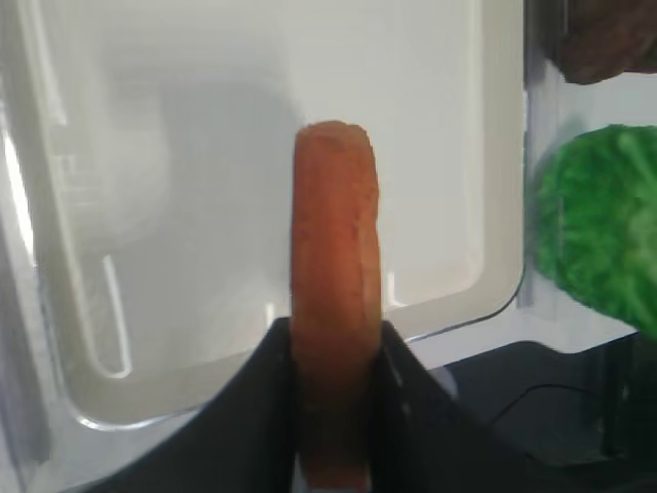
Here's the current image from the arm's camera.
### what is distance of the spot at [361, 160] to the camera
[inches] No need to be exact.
4 in

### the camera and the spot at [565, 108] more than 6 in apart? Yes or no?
Yes

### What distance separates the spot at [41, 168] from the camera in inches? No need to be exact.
9 in

